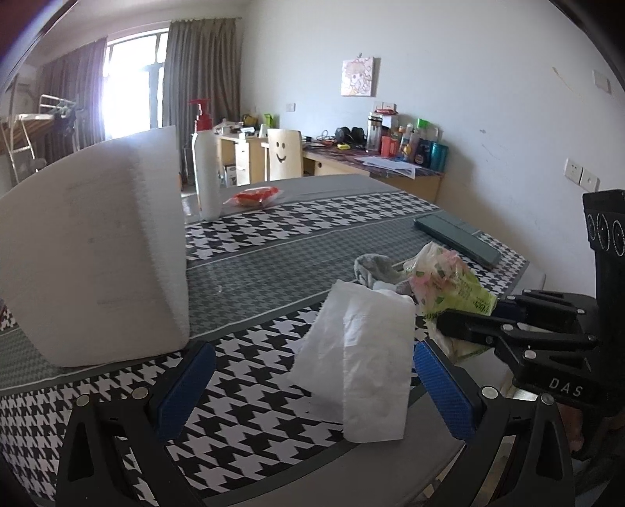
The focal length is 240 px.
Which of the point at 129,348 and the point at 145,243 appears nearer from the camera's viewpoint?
the point at 145,243

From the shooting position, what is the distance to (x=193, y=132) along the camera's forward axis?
276.8 cm

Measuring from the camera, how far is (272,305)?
220mm

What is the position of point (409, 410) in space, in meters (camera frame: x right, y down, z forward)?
(0.068, 0.098, 0.141)

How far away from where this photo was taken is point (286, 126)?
2109 millimetres

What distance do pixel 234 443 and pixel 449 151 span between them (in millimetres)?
1338

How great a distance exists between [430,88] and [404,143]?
379 millimetres

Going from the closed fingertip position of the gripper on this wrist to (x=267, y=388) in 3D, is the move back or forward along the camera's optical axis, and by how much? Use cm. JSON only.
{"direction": "forward", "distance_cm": 2.2}

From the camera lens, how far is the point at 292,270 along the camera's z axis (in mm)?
266

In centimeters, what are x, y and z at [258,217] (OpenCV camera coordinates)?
(-9.0, -8.8, 37.7)

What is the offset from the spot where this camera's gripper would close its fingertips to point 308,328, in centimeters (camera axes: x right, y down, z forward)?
(-0.5, 1.3, 7.1)

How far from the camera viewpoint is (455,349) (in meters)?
0.13

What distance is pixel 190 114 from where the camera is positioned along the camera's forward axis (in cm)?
258.9

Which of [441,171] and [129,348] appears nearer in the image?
[129,348]

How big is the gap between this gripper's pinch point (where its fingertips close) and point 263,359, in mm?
65

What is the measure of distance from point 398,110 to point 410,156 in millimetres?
355

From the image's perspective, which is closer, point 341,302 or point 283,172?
point 341,302

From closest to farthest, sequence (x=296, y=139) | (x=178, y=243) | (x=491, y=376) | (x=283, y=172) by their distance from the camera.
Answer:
(x=491, y=376) < (x=178, y=243) < (x=296, y=139) < (x=283, y=172)

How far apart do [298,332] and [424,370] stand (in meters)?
0.12

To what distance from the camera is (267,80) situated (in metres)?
2.10

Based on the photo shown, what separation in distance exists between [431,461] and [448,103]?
53.76 inches

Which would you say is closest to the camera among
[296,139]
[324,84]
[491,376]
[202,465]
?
[202,465]

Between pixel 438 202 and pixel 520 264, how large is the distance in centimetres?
91.6

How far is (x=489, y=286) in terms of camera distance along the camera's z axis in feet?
0.88

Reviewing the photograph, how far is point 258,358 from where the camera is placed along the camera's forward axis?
6.77 inches

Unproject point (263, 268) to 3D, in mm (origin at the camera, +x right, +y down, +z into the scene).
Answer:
(-57, -3, 264)

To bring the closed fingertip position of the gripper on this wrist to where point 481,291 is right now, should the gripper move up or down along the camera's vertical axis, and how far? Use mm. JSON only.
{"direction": "up", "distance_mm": 22}
